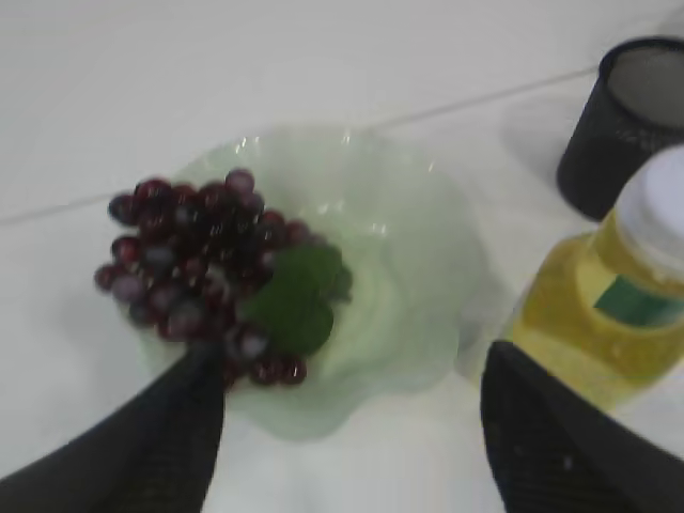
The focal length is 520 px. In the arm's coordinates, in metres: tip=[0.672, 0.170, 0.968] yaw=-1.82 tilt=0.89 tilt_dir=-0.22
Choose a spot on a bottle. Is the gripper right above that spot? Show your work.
Bottle: pixel (615, 321)
Going straight down, the gripper lands at: (361, 476)
Gap right in the picture: about 0.094 m
Gap up in the picture: about 0.038 m
Picture right, in the arm's axes = (cos(yaw), sin(yaw)) = (cos(-1.82), sin(-1.82)) = (-0.247, -0.969)
Picture up, in the arm's axes = (-sin(yaw), cos(yaw)) = (0.969, -0.247)
Move = gap right * picture right + gap up * picture up = 0.094 * (-0.247, -0.969) + 0.038 * (0.969, -0.247) = (0.014, -0.100) m
New position = tip + move = (0.672, 0.170) + (0.014, -0.100) = (0.686, 0.070) m
Distance to move = sqrt(0.014^2 + (-0.100)^2) = 0.101 m
Lined up (within 0.02 m)? 0.101 >= 0.02, so no
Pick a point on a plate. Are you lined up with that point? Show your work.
Plate: pixel (394, 246)
Going straight down, the gripper lands at: (361, 476)
Gap right in the picture: about 0.026 m
Gap up in the picture: about 0.145 m
Picture right, in the arm's axes = (cos(yaw), sin(yaw)) = (cos(-1.82), sin(-1.82)) = (-0.247, -0.969)
Picture up, in the arm's axes = (-sin(yaw), cos(yaw)) = (0.969, -0.247)
Move = gap right * picture right + gap up * picture up = 0.026 * (-0.247, -0.969) + 0.145 * (0.969, -0.247) = (0.134, -0.061) m
New position = tip + move = (0.672, 0.170) + (0.134, -0.061) = (0.806, 0.109) m
Distance to move = sqrt(0.134^2 + (-0.061)^2) = 0.147 m
Lined up (within 0.02 m)? 0.147 >= 0.02, so no
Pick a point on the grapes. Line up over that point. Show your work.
Grapes: pixel (187, 266)
Going straight down, the gripper lands at: (361, 476)
Gap right in the picture: about -0.096 m
Gap up in the picture: about 0.103 m
Picture right, in the arm's axes = (cos(yaw), sin(yaw)) = (cos(-1.82), sin(-1.82)) = (-0.247, -0.969)
Picture up, in the arm's axes = (-sin(yaw), cos(yaw)) = (0.969, -0.247)
Move = gap right * picture right + gap up * picture up = -0.096 * (-0.247, -0.969) + 0.103 * (0.969, -0.247) = (0.124, 0.068) m
New position = tip + move = (0.672, 0.170) + (0.124, 0.068) = (0.796, 0.238) m
Distance to move = sqrt(0.124^2 + 0.068^2) = 0.141 m
Lined up before moving (within 0.02 m)? 0.141 >= 0.02, so no
